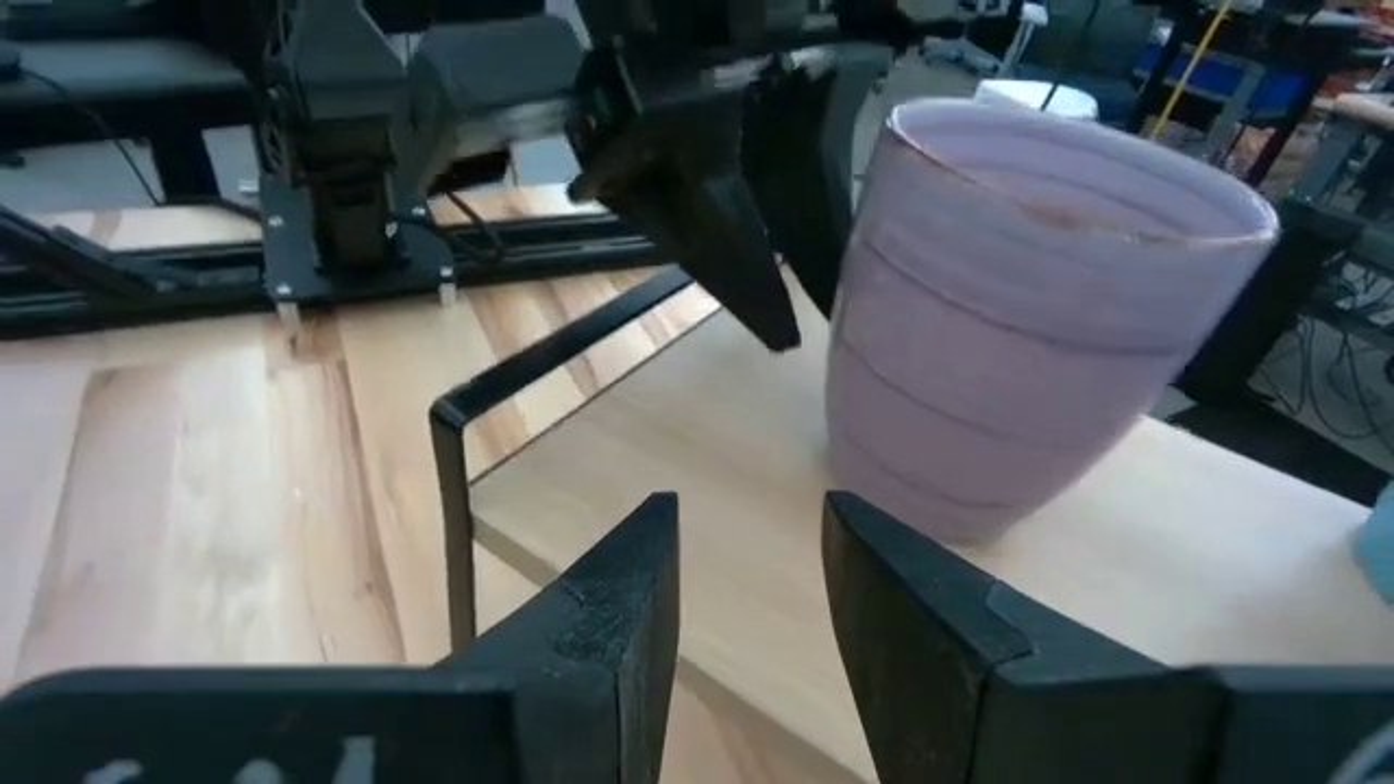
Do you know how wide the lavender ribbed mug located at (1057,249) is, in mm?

~76 millimeters

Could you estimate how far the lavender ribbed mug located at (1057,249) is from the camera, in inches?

~5.2 inches

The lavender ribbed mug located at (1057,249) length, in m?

~0.115 meters

